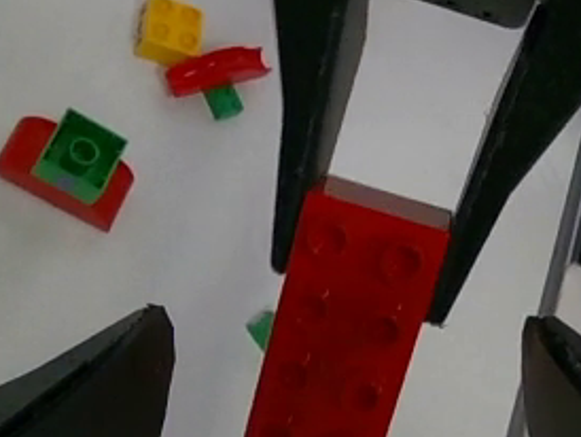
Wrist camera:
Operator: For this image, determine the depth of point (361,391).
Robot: about 181 mm
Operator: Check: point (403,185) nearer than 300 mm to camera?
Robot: no
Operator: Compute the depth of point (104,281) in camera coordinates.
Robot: about 427 mm
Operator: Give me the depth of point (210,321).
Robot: about 448 mm
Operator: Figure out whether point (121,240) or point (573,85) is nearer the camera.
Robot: point (573,85)
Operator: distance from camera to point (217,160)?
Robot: about 481 mm
